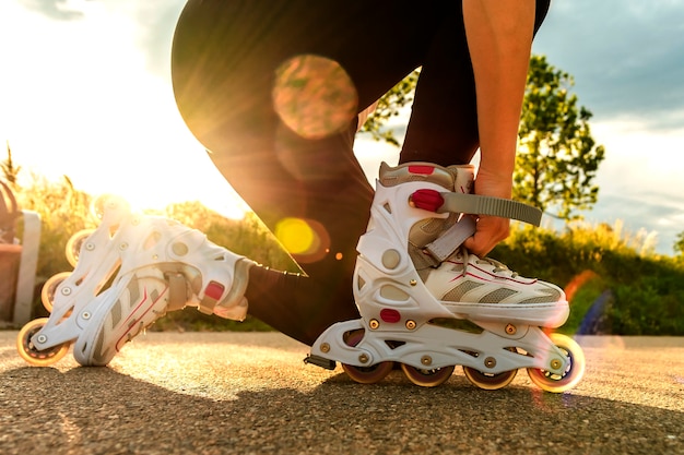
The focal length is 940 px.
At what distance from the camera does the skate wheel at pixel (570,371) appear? Approx. 1.22 meters.
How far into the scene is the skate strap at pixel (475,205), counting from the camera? Approx. 1.21 meters.
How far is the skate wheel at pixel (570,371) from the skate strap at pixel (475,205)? Approx. 0.25 meters.
